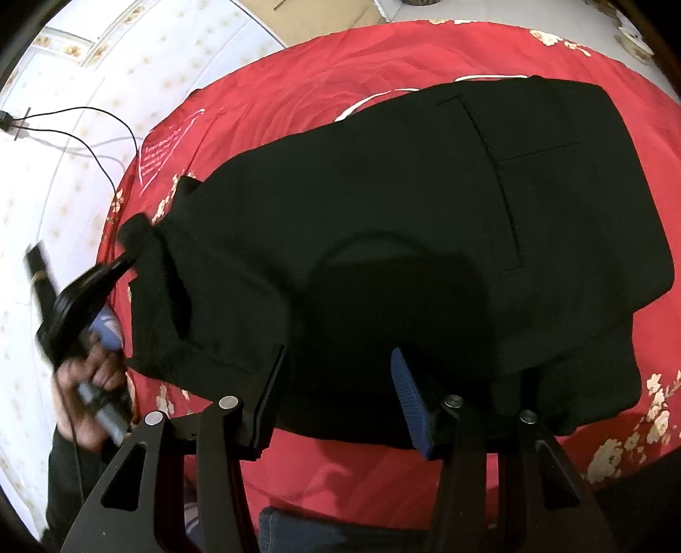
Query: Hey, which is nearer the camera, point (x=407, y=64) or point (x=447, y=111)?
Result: When point (x=407, y=64) and point (x=447, y=111) are compared by distance to the camera, the closer is point (x=447, y=111).
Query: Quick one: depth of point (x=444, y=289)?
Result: The distance between the camera and point (x=444, y=289) comes out to 4.3 in.
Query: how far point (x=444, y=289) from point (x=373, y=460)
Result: The actual distance between point (x=444, y=289) and point (x=373, y=460) is close to 4.0 in.
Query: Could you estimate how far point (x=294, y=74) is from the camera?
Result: Seen from the camera, point (x=294, y=74) lies at a depth of 8.5 in.
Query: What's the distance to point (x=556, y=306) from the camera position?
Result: In this image, the depth of point (x=556, y=306) is roughly 3.2 in.
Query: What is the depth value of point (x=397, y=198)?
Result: Relative to the camera, point (x=397, y=198) sits at a depth of 4.9 in.
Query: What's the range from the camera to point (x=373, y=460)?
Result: The scene depth at point (x=373, y=460) is 4.8 in.
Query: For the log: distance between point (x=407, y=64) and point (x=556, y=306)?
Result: The distance of point (x=407, y=64) from point (x=556, y=306) is about 7.5 in.
